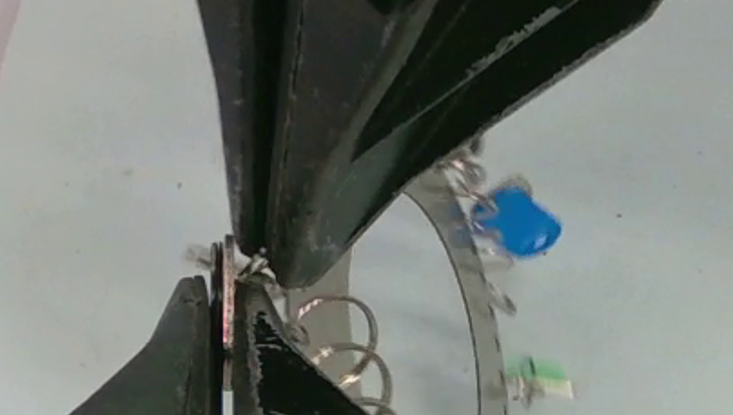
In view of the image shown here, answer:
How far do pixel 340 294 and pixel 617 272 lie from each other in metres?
0.14

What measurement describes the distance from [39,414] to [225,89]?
501 millimetres

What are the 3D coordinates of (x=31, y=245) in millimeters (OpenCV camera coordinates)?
(-259, 30, 573)

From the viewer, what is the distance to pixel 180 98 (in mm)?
522

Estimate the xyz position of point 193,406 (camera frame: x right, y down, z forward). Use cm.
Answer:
(-1.9, 2.2, 8.6)

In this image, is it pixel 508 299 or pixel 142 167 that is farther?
pixel 142 167

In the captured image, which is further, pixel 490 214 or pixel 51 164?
pixel 51 164

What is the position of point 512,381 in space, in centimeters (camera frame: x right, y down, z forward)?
(6.7, 8.2, 38.4)

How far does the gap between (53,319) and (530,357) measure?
0.35m

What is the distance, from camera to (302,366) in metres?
0.10

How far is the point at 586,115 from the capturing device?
0.39m

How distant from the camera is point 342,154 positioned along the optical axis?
0.11 metres

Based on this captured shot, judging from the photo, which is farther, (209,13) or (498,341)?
(498,341)

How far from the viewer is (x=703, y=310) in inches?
13.89

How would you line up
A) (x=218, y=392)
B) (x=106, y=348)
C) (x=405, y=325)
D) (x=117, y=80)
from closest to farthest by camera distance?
(x=218, y=392) < (x=405, y=325) < (x=106, y=348) < (x=117, y=80)

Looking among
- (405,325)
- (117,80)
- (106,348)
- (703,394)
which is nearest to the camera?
(703,394)

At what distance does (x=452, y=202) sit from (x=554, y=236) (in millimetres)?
51

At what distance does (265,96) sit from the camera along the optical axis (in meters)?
0.11

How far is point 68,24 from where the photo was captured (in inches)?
23.52

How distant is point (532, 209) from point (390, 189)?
0.851ft

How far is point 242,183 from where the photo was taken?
5.00 inches

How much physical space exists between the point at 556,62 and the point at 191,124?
16.18 inches

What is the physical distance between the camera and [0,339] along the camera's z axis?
0.57 metres
